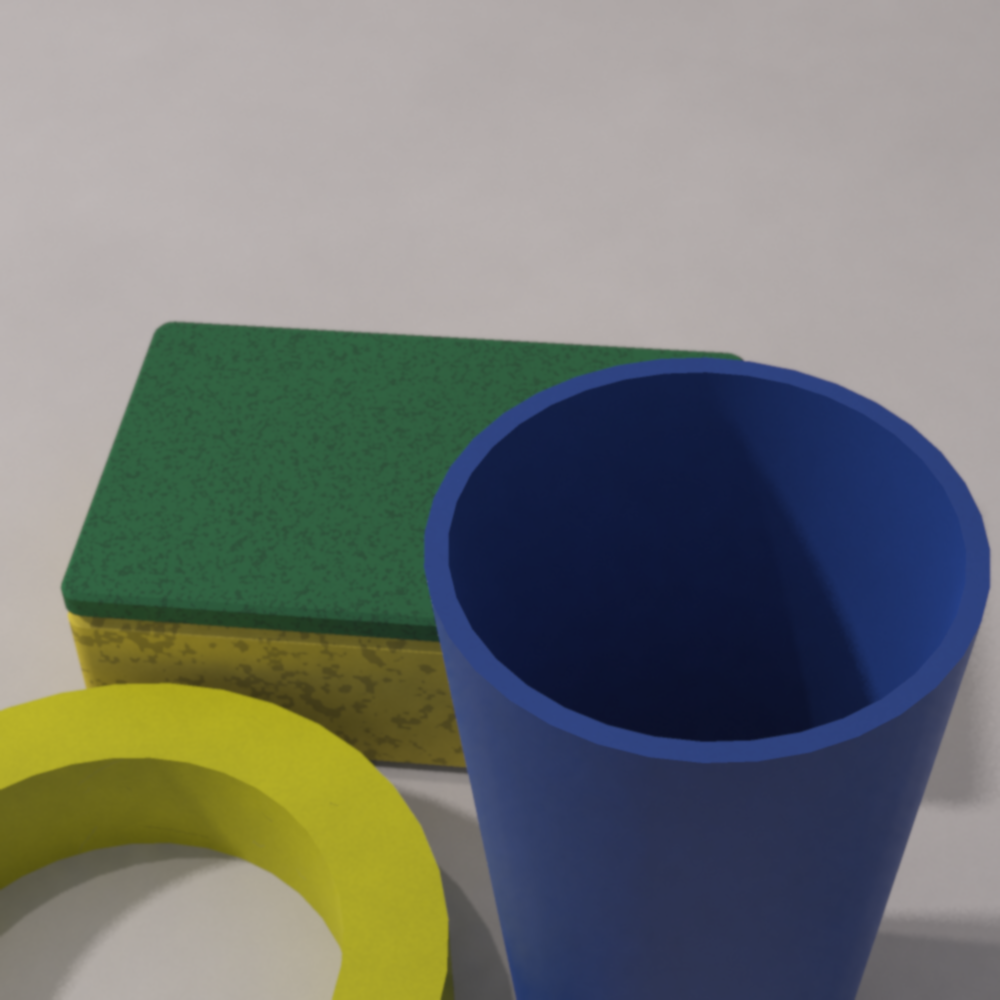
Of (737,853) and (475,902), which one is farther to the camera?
(475,902)

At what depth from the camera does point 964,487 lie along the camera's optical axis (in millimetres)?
270

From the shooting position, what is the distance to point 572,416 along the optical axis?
11.27 inches

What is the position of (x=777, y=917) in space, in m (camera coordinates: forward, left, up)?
(0.268, -0.035, -0.052)

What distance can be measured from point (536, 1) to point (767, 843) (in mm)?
363

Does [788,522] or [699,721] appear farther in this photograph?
[699,721]

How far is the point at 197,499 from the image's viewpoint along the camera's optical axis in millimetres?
379

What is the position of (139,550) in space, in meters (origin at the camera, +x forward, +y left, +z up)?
(0.371, 0.063, -0.009)

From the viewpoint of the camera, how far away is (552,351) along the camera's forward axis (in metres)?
0.406

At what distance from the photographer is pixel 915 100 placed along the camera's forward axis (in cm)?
53.2

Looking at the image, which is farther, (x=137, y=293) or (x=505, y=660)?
(x=137, y=293)

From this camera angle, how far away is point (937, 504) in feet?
0.893

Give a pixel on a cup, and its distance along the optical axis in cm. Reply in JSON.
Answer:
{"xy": [700, 626], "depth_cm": 31.6}

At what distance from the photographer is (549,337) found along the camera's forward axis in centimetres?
47.1

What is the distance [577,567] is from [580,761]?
0.060 m

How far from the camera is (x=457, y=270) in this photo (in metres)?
0.489

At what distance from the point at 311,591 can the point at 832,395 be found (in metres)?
0.114
